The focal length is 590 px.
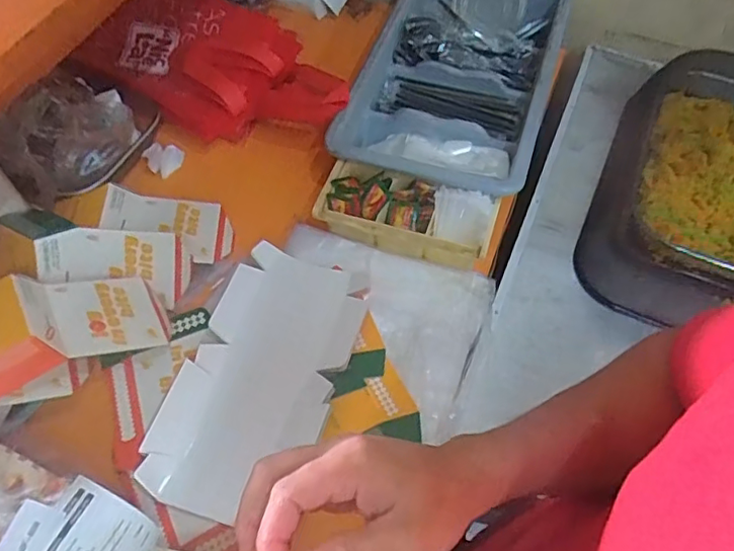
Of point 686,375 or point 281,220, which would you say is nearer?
point 686,375

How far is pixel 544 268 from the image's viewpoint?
0.789 metres

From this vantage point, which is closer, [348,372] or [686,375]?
[686,375]

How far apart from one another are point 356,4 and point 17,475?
999 millimetres

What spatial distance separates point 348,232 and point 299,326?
15.1 cm

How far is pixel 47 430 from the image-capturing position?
2.584ft

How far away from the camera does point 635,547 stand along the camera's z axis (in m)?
0.284

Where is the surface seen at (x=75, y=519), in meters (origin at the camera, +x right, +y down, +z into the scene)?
(-0.265, 0.222, 0.546)

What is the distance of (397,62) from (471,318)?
1.686 ft

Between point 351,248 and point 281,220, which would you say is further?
point 281,220

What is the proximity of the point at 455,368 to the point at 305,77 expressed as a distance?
1.740ft

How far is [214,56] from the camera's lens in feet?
3.197

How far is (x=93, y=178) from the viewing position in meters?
0.835

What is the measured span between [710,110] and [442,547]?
0.850 m

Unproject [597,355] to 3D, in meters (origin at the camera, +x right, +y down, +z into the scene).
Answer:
(0.290, 0.100, 0.725)

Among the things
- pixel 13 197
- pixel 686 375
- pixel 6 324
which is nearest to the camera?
pixel 686 375

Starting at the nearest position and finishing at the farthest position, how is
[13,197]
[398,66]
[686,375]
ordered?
[686,375] → [13,197] → [398,66]

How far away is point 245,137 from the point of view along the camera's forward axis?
0.958 metres

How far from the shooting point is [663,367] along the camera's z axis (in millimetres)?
435

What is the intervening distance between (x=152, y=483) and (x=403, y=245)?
16.03 inches

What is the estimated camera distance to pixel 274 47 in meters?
0.982

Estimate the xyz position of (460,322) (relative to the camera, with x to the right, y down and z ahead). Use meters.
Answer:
(0.115, 0.058, 0.720)

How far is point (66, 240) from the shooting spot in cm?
71.2
